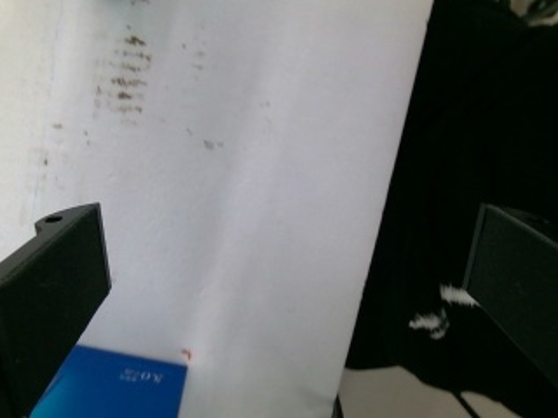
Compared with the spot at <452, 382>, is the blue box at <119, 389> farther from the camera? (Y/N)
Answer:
N.
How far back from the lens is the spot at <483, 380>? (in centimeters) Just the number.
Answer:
43.1
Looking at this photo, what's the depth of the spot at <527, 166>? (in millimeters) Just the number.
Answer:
355
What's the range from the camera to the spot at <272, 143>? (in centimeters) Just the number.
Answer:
32.7
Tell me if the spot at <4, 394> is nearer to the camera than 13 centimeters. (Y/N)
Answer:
Y.
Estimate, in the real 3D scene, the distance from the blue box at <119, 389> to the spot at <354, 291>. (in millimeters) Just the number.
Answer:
213
